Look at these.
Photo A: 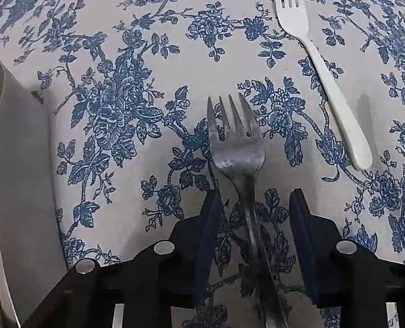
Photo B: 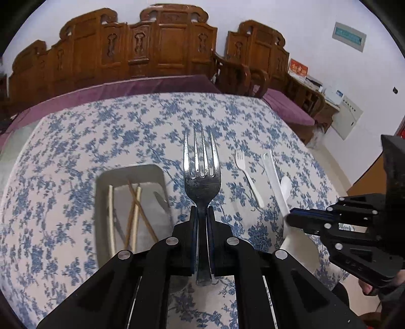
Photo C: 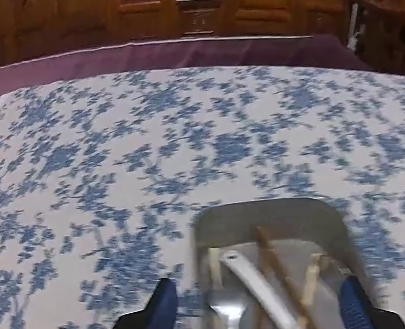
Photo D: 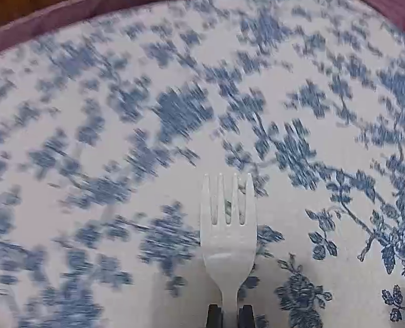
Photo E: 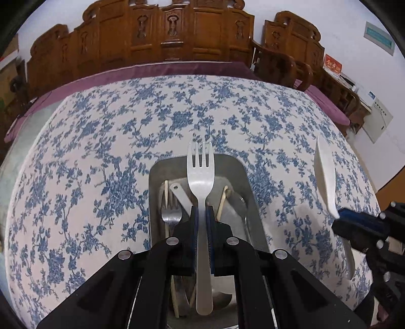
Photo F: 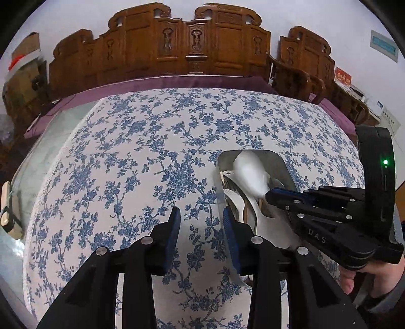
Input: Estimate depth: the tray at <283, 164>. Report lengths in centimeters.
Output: 24.6 cm.
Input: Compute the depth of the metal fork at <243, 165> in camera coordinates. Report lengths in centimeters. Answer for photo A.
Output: 13.2 cm.
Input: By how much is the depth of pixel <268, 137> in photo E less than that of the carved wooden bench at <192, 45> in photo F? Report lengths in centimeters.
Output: 55.7 cm.
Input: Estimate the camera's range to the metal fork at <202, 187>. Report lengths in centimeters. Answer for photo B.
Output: 11.1 cm.
